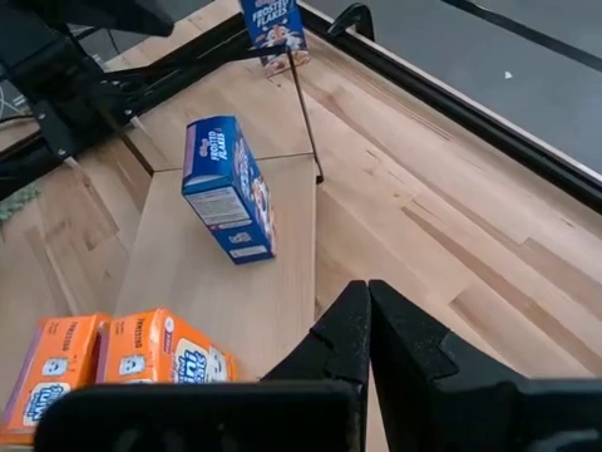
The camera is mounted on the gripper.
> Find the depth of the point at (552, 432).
around 33 mm
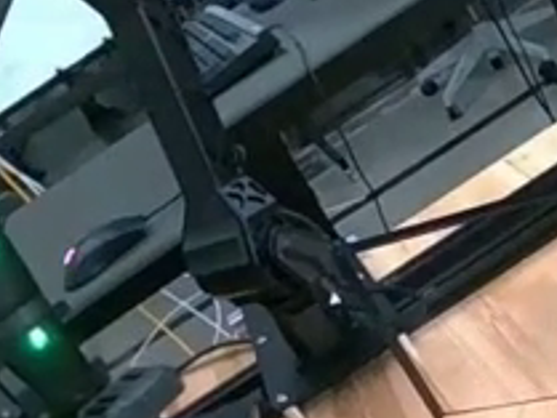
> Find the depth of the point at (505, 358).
around 615 mm
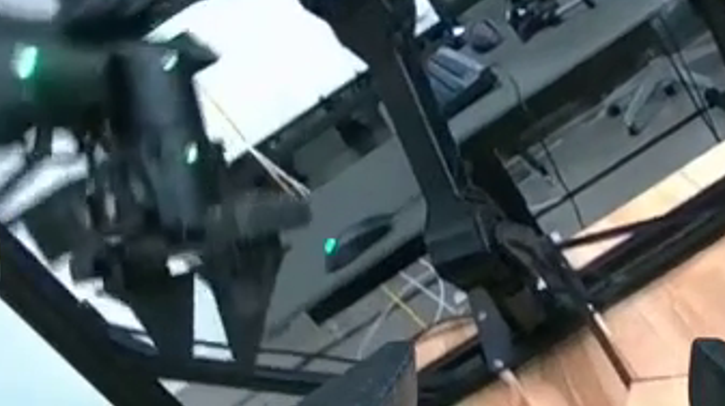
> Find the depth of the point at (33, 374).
around 2593 mm
